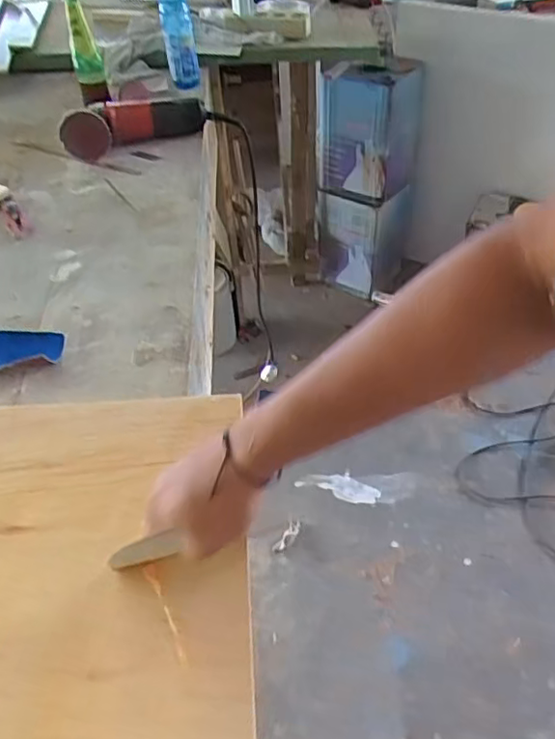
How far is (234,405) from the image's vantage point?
0.683 metres

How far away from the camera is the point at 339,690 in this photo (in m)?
1.221

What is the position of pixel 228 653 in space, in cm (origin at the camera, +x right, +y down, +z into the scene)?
(-3.9, 22.5, 48.0)

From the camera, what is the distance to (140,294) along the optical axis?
2.885ft

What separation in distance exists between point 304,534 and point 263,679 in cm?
37.0

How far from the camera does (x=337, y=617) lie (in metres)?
1.335

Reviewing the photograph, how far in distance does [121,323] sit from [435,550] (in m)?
0.965

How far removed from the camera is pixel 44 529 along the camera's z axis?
56.9 cm

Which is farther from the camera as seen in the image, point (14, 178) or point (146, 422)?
point (14, 178)

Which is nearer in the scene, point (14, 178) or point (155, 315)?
point (155, 315)

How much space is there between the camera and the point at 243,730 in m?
0.437

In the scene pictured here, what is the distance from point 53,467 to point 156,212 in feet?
1.795

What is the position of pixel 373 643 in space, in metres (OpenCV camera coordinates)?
(0.206, 0.591, 1.294)

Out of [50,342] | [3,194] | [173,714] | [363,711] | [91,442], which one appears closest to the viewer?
[173,714]

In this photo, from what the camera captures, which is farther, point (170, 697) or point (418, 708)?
point (418, 708)

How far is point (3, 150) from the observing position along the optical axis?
4.133 feet

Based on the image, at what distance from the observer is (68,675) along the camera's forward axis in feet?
1.534

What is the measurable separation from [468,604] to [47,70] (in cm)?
156.4

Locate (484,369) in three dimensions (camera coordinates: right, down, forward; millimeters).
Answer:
(126, 1, 372)

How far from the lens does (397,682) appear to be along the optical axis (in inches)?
48.52

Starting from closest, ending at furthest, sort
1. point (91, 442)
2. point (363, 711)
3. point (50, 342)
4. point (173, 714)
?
point (173, 714)
point (91, 442)
point (50, 342)
point (363, 711)

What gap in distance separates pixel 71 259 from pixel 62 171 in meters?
0.294

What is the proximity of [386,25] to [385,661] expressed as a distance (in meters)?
1.691
